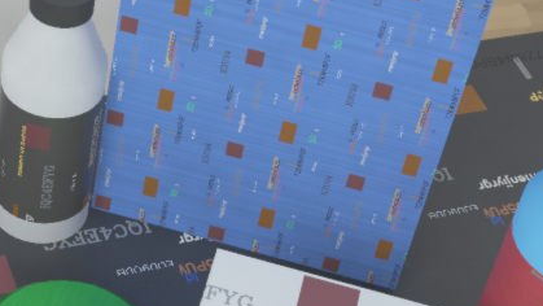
The direct distance between the box located at (293, 40) and pixel (316, 291) works out to 117 millimetres.
The box located at (293, 40) lies at roughly 760 millimetres from the camera.
The photo places pixel (316, 291) at a depth of 725 millimetres.
